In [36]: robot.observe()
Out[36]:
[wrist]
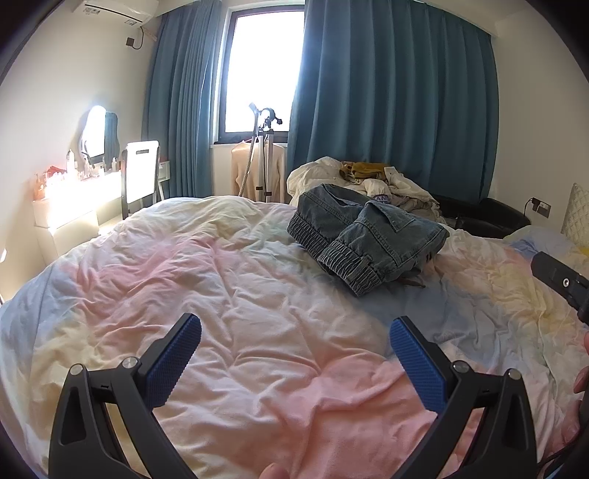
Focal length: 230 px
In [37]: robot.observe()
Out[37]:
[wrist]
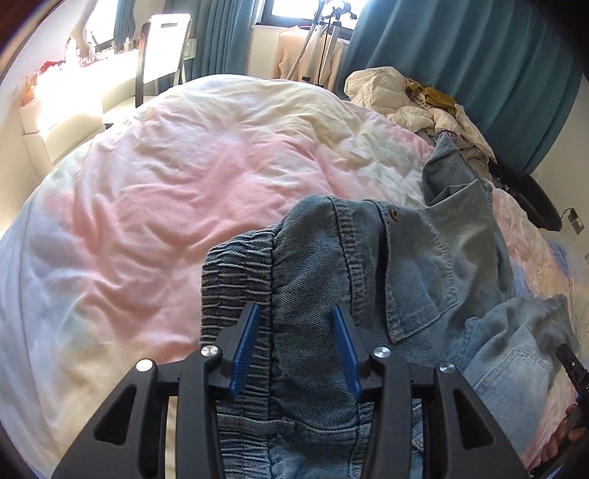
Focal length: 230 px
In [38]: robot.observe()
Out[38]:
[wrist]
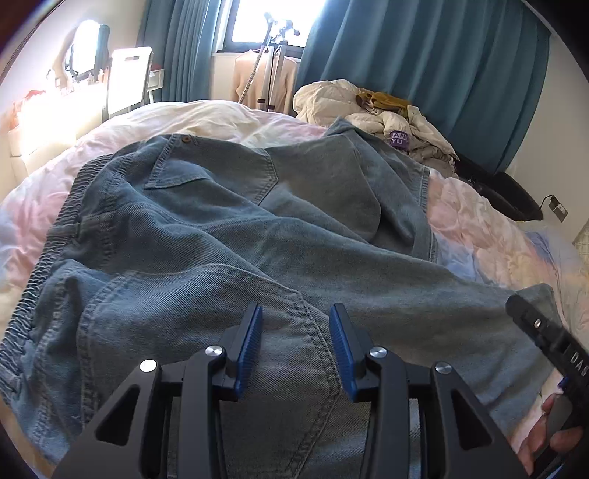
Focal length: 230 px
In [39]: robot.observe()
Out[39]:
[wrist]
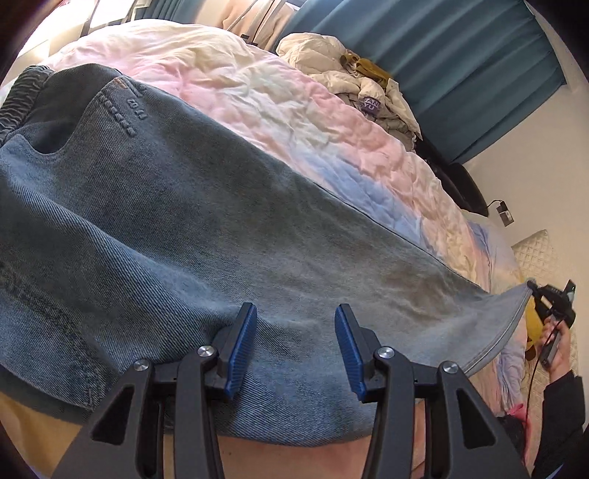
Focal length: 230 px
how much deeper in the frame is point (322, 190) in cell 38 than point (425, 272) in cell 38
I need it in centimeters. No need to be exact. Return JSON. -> {"estimate_cm": 7}
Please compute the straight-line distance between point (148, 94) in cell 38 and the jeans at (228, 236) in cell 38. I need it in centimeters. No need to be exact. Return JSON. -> {"estimate_cm": 170}
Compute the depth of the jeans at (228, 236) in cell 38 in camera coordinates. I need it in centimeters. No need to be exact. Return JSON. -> {"estimate_cm": 18}
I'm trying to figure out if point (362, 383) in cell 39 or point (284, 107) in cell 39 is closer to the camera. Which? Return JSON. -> {"estimate": "point (362, 383) in cell 39"}
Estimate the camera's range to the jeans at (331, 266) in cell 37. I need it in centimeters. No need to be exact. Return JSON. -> {"estimate_cm": 13}
